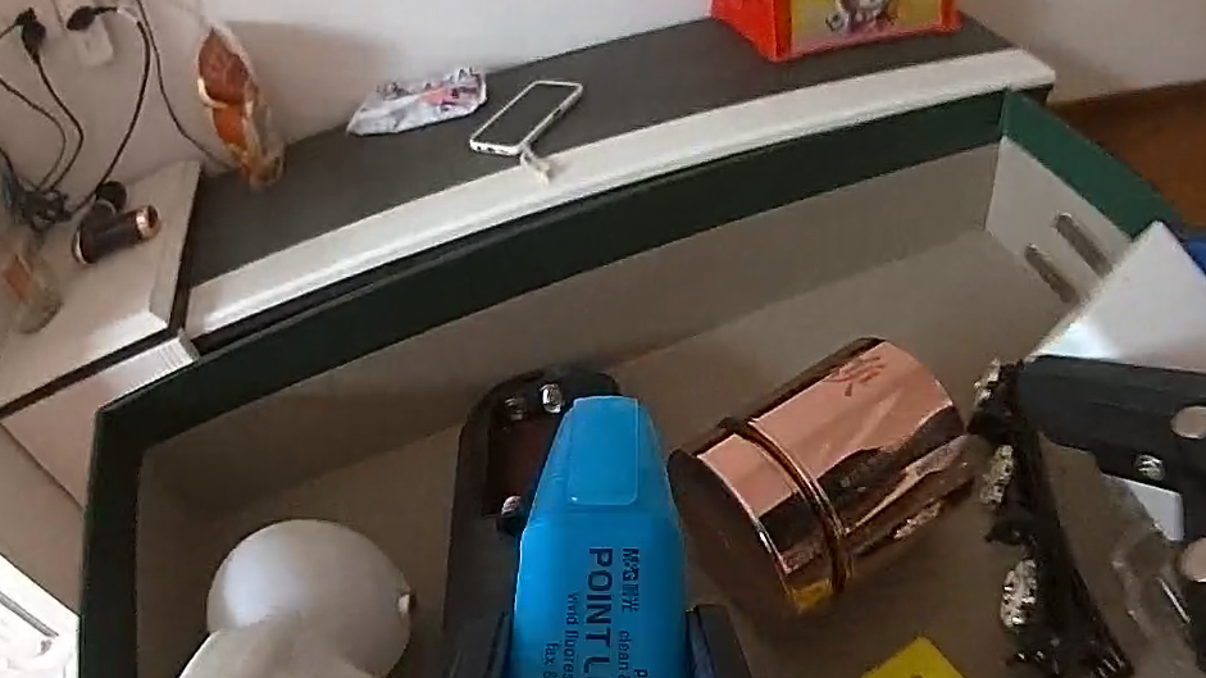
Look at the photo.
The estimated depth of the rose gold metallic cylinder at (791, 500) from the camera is 6 inches.
